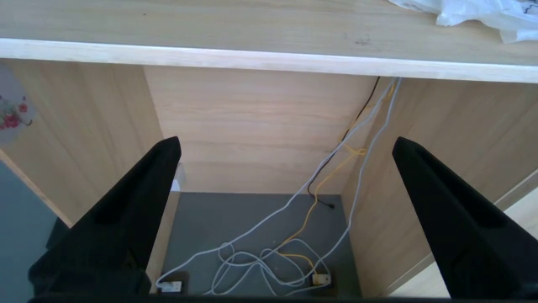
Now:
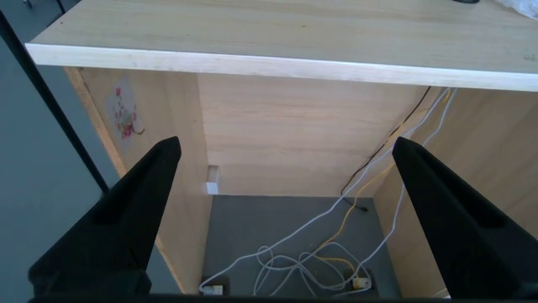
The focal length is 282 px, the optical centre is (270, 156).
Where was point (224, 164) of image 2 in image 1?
[187, 161]
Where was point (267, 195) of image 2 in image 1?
[234, 192]
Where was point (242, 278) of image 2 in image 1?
[201, 273]
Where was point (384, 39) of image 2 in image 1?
[201, 22]
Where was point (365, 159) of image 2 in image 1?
[325, 155]
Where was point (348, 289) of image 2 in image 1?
[307, 285]
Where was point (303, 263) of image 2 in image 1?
[263, 260]
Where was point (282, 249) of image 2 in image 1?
[244, 245]
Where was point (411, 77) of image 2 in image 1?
[197, 57]
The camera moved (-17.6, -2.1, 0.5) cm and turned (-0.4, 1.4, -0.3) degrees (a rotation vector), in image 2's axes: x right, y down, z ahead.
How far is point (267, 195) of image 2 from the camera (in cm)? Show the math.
Same point in image 1: (234, 192)
Lens distortion: small
Corrected for the turn = (234, 192) rotated by (0.4, -1.4, 0.3) degrees = (227, 190)
Shift in x = 227 − 267 = -40 px
Pixels from centre = 227 − 270 = -43 px
Depth = (focal length × move right − pixels from centre × move ahead) ÷ shift = (282 × (-17.6) − (-43) × 0.5) ÷ (-40) = (-4963.2 − (-21.5)) ÷ (-40) = -4941.7 ÷ (-40) = 123.5 cm
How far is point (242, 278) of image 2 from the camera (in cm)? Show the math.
Same point in image 1: (201, 273)
Lens distortion: small
Corrected for the turn = (201, 273) rotated by (0.4, -1.4, 0.3) degrees = (193, 271)
Shift in x = 193 − 242 = -49 px
Pixels from centre = 193 − 270 = -77 px
Depth = (focal length × move right − pixels from centre × move ahead) ÷ shift = (282 × (-17.6) − (-77) × 0.5) ÷ (-49) = (-4963.2 − (-38.5)) ÷ (-49) = -4924.7 ÷ (-49) = 100.5 cm
